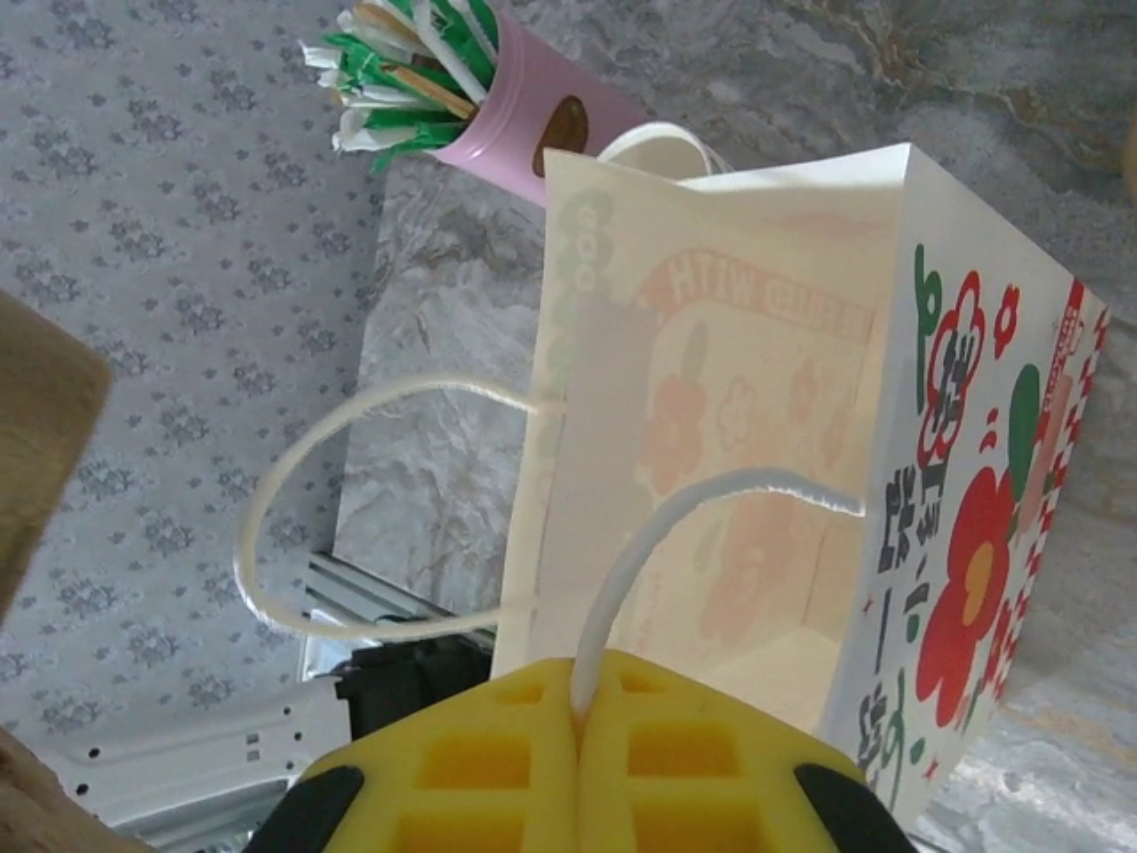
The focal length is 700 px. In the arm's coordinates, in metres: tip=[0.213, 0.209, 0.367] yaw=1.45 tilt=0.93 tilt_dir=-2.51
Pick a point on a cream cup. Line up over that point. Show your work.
Cream cup: pixel (658, 144)
Going straight down, the gripper lands at: (1038, 584)
Offset right in the image ~ -0.114 m
Offset up in the image ~ 0.221 m
Image right, in the arm's axes = (cos(yaw), sin(yaw)) = (cos(1.45), sin(1.45)) = (0.121, 0.993)
Image up, in the arm's axes = (-sin(yaw), cos(yaw)) = (-0.993, 0.121)
Move = offset right * image right + offset up * image up = -0.114 * (0.121, 0.993) + 0.221 * (-0.993, 0.121) = (-0.233, -0.086) m
New position = tip + move = (0.213, 0.209) + (-0.233, -0.086) = (-0.020, 0.123) m
Distance to move = sqrt((-0.233)**2 + (-0.086)**2) = 0.248 m
Already lined up (within 0.02 m)? 0.248 >= 0.02, so no
